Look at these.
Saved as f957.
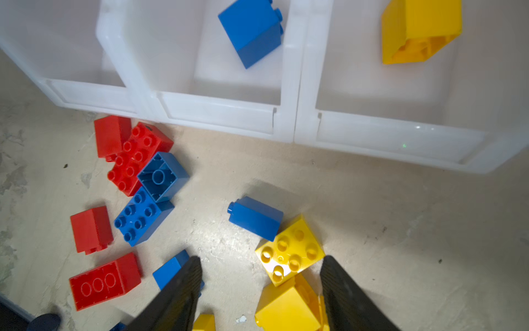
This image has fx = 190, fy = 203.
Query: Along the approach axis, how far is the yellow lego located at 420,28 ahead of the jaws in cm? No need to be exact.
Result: 8 centimetres
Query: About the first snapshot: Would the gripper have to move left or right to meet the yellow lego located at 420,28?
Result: Right
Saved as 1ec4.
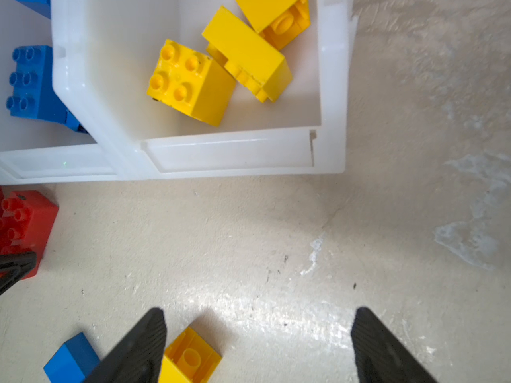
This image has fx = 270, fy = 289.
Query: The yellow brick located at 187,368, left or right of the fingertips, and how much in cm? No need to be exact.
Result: Left 4 centimetres
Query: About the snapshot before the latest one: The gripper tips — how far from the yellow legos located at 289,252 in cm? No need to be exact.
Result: 6 centimetres
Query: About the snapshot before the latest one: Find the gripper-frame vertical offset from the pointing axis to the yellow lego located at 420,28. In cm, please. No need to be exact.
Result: Up 11 centimetres
